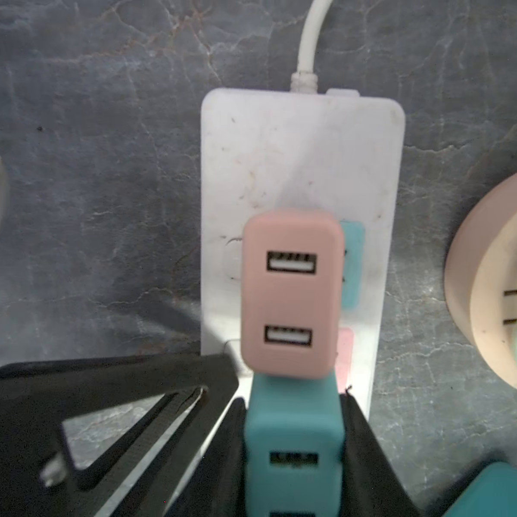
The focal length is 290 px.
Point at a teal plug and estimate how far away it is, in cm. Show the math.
Pixel: (293, 431)
Edges: (245, 444), (343, 444)
Span in pixels = 343 - 245 = 98 px
True span ≈ 2.4 cm
Distance from the camera = focal length × true span / span in pixels = 290 × 2.4 / 98 = 7.1 cm
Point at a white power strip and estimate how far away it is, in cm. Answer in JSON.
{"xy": [291, 149], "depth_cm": 11.1}
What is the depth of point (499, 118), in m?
0.138
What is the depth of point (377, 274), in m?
0.121
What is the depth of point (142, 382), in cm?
9.5
